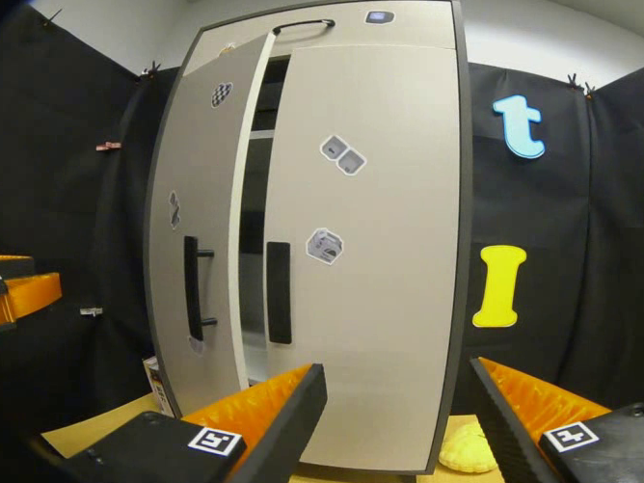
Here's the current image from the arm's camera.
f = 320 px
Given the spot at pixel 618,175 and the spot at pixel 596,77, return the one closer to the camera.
The spot at pixel 618,175.

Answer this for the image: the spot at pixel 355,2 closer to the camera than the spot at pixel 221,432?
No.

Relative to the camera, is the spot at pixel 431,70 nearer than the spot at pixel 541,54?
Yes.

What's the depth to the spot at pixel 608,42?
72.7 centimeters.

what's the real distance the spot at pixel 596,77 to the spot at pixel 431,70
125.2 centimeters.

